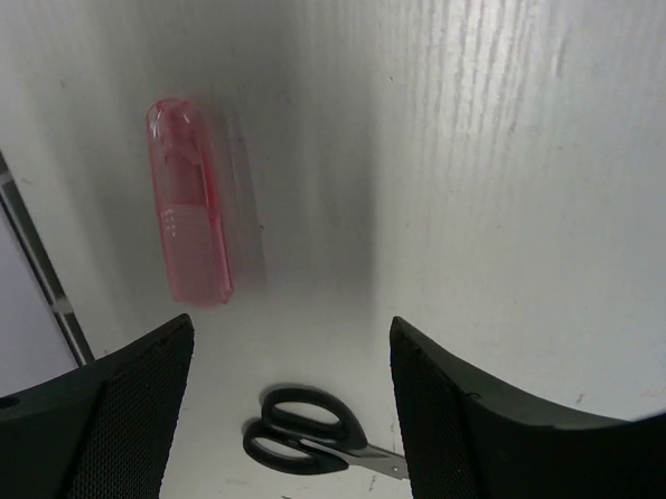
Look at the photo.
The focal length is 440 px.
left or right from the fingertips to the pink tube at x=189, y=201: left
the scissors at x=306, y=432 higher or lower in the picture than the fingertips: lower
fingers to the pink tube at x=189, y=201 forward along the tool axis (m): 0.044
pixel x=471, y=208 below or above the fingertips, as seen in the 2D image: above
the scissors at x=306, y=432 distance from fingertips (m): 0.110
